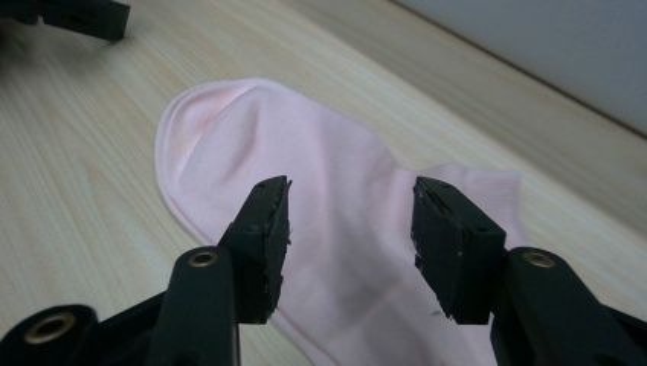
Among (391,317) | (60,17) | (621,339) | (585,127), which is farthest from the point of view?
(60,17)

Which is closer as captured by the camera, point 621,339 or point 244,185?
point 621,339

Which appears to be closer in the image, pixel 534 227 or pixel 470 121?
pixel 534 227

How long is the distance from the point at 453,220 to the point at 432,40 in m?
0.143

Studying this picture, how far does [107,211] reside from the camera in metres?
0.157

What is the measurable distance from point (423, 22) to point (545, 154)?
100 mm

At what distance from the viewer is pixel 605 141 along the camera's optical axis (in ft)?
0.484

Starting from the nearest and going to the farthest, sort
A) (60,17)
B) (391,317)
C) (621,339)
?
1. (621,339)
2. (391,317)
3. (60,17)

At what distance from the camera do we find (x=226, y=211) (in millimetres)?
151

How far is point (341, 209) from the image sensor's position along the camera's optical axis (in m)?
0.146

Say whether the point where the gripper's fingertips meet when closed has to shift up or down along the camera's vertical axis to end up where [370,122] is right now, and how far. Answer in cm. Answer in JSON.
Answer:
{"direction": "up", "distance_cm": 3.6}

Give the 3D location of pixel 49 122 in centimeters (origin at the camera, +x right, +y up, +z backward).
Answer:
(-15.4, 3.4, -18.6)

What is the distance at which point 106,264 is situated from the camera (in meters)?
0.146

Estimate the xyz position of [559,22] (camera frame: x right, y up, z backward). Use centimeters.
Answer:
(9.7, 6.6, -13.4)

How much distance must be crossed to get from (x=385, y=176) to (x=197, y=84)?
0.118m

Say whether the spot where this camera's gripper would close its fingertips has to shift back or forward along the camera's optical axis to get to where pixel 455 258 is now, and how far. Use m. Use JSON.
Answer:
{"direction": "back", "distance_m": 0.041}

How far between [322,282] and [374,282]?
2.1cm

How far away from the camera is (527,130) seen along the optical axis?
0.154m

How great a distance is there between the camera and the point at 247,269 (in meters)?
0.069

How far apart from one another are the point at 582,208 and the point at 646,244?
0.024 metres

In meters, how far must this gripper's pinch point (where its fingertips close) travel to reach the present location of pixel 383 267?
0.038

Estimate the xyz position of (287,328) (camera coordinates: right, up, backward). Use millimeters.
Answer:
(-14, -56, -127)

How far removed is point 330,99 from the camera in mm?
173

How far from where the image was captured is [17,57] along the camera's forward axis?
0.213 metres

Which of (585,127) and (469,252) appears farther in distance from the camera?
(585,127)

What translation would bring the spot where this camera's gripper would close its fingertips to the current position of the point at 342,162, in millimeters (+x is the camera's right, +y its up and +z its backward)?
(0, 16, -44)

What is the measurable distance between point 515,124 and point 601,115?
0.038 meters
